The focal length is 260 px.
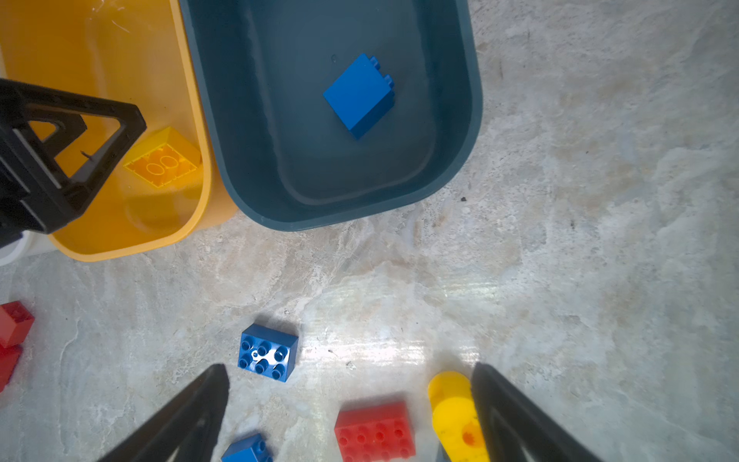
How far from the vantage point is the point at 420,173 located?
0.200 metres

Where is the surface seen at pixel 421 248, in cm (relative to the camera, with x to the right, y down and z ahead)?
(5.9, 1.4, 21.5)

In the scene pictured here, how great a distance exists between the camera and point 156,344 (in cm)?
27.6

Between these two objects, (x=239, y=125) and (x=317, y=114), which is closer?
(x=239, y=125)

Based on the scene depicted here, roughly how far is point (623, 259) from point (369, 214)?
0.192 meters

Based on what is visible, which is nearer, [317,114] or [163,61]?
[317,114]

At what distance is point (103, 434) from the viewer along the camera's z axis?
0.302 m

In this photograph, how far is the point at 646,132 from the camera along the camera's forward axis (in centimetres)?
17.9

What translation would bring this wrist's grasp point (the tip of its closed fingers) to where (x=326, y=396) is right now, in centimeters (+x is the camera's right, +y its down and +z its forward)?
(-2.1, 9.6, 14.9)

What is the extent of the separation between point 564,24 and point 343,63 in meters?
0.160

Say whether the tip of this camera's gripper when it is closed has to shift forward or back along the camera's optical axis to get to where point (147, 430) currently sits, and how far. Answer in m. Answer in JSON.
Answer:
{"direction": "back", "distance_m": 0.030}

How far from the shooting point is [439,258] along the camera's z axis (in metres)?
0.213

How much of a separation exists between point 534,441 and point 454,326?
6.29 inches

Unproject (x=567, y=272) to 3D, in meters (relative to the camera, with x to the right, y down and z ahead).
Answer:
(0.164, 0.029, 0.195)

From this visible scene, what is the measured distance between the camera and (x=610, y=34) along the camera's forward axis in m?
0.178

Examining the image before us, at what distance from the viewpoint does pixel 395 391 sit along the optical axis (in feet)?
0.756

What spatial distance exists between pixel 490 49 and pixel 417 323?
20.9 centimetres

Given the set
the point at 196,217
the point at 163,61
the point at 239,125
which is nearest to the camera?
the point at 196,217

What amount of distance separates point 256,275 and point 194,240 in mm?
72

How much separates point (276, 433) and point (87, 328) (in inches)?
9.60

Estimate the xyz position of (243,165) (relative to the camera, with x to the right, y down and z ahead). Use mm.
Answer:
(-79, -45, 190)

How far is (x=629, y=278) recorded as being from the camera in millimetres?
188

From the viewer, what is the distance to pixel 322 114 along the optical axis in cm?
21.7

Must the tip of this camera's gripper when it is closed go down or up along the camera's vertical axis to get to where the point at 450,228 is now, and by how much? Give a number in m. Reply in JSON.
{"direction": "up", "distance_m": 0.053}

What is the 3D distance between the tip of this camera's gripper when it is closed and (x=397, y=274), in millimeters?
134

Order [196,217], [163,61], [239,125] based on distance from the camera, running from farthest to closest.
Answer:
[163,61]
[239,125]
[196,217]

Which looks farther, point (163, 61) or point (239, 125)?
point (163, 61)
